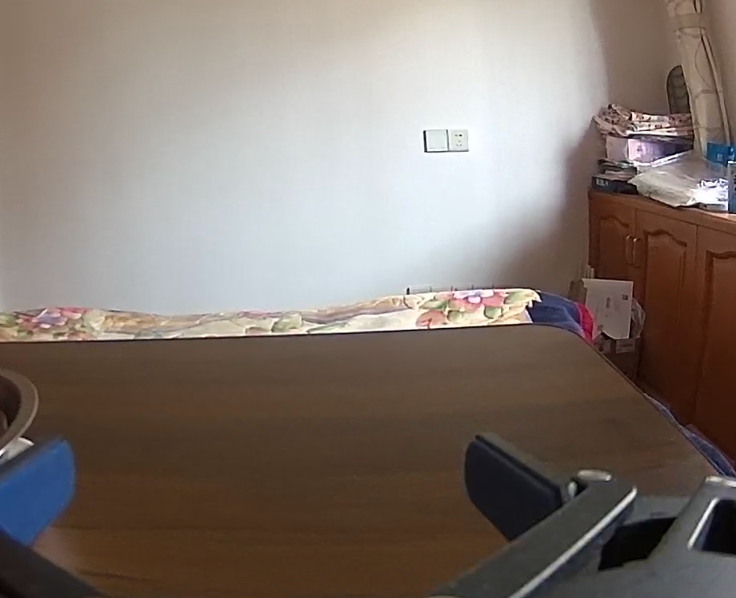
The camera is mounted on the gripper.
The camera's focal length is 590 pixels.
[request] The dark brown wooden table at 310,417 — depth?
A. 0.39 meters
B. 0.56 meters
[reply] A. 0.39 meters
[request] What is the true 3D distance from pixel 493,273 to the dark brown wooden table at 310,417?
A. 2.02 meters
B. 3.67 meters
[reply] A. 2.02 meters
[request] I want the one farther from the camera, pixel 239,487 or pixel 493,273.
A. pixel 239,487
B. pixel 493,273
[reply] B. pixel 493,273
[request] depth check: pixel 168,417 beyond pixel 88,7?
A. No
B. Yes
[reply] A. No
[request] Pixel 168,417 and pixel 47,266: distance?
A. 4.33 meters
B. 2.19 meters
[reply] B. 2.19 meters
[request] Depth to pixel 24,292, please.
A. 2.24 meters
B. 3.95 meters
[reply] A. 2.24 meters
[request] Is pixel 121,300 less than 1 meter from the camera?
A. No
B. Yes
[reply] A. No
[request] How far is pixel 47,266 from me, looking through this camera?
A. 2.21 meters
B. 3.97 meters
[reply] A. 2.21 meters
